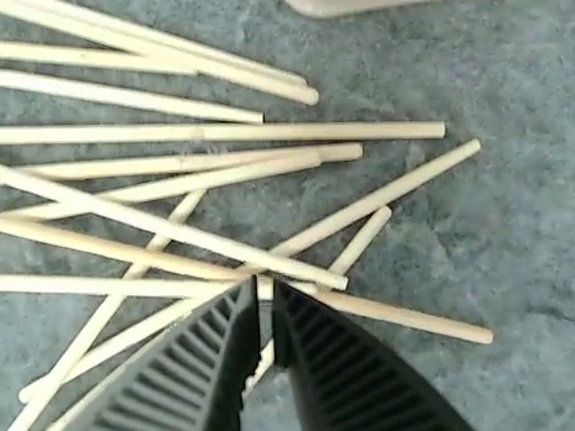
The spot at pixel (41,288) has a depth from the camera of 21.1 cm.
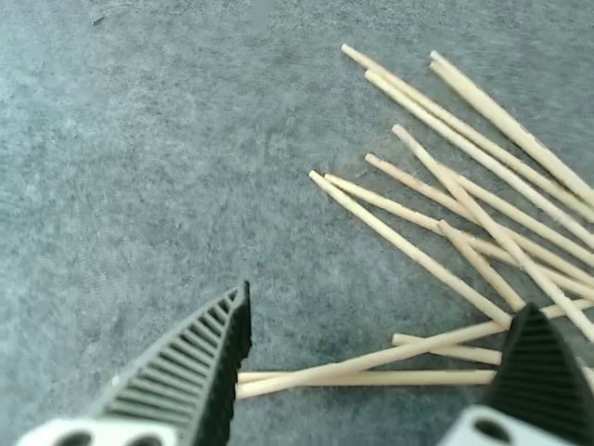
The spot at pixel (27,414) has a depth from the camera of 17.7 cm.
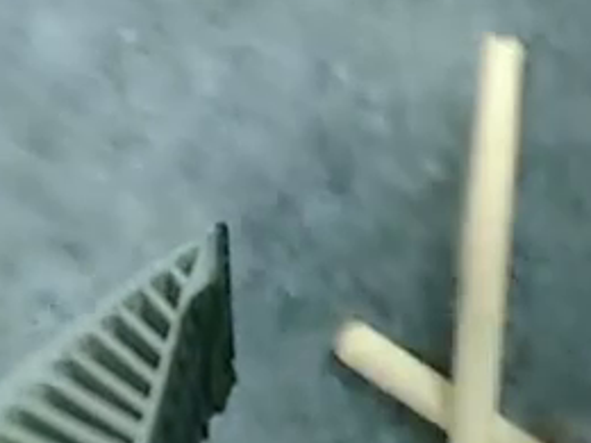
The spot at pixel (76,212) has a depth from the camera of 13.1 cm.
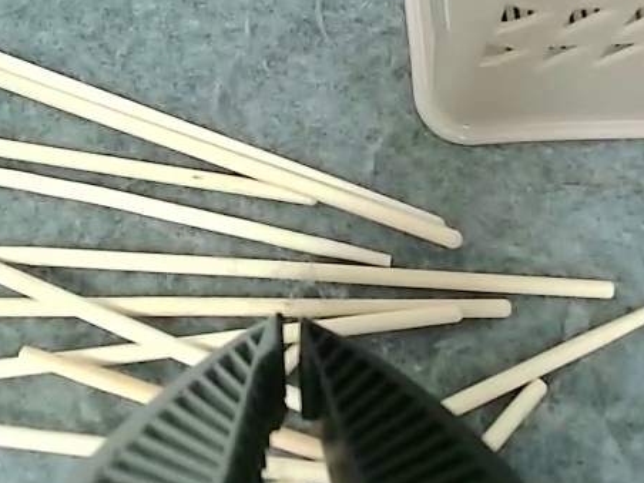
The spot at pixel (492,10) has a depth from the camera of 15.3 cm.
